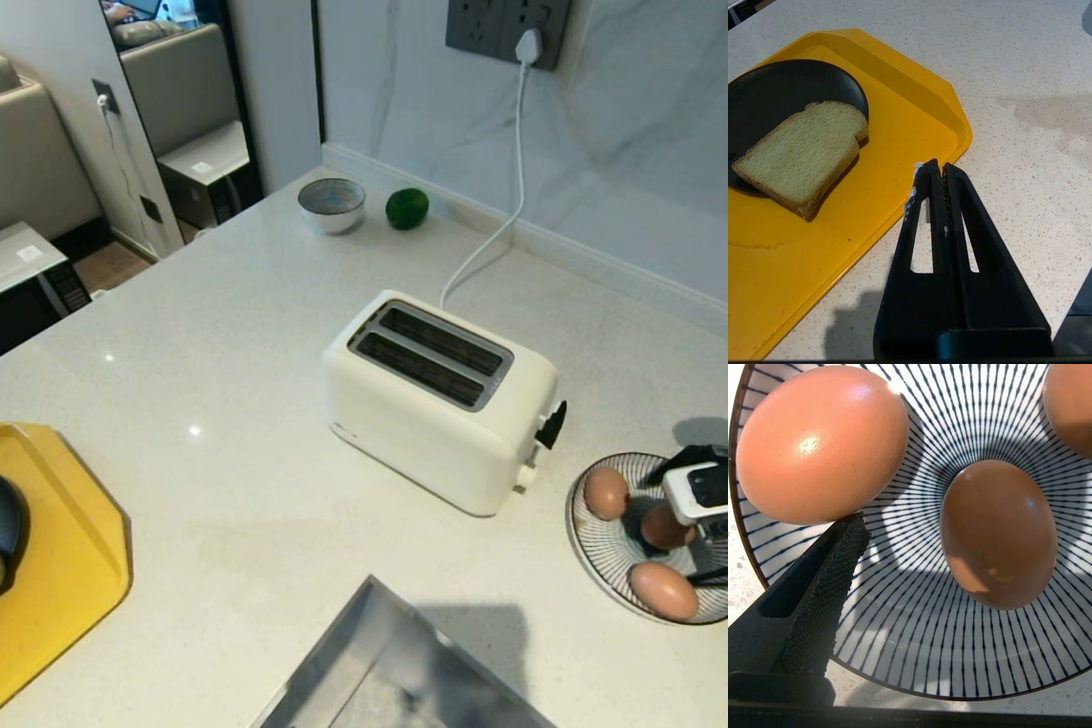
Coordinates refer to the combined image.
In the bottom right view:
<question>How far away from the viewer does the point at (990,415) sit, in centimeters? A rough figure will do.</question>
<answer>Approximately 13 cm.</answer>
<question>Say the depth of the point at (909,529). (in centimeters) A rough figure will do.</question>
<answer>I'd estimate 15 cm.</answer>
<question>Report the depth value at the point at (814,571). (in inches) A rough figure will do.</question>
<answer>It's roughly 4 in from the lens.</answer>
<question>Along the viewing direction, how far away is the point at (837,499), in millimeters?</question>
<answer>Close to 106 mm.</answer>
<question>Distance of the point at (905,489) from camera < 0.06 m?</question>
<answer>no</answer>
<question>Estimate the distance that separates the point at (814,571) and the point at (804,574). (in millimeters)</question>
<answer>~3 mm</answer>
